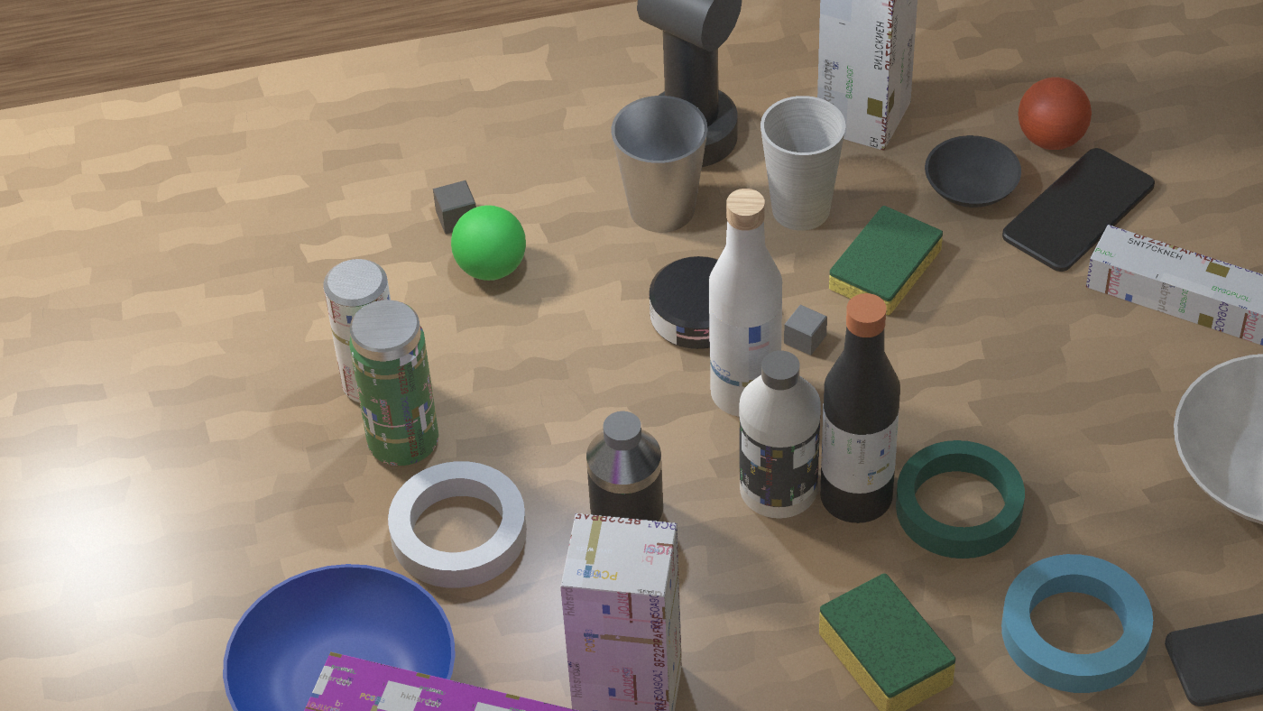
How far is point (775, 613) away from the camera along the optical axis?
2021mm

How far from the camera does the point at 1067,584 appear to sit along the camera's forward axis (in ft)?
6.616

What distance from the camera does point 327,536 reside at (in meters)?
2.086

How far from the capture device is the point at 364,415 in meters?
2.098

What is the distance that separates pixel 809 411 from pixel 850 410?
44 millimetres

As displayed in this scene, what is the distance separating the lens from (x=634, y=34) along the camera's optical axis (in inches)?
97.39

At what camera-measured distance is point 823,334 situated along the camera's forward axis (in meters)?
2.200

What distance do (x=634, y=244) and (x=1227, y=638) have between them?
2.111 ft

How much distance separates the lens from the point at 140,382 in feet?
7.227

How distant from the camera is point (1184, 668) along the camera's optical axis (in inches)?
77.34

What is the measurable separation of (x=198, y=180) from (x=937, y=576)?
31.60 inches

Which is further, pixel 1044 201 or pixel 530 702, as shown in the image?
pixel 1044 201

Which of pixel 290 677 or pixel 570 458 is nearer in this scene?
pixel 290 677

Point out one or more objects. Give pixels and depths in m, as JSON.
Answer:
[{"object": "ball", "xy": [488, 243], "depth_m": 2.218}, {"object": "bottle", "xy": [860, 419], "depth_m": 1.975}]

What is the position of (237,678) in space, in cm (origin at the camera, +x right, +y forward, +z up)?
(-30.6, 196.8, -25.1)

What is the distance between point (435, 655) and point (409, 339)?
9.92 inches

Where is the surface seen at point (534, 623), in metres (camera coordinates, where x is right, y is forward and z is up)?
(-0.077, 2.023, -0.214)
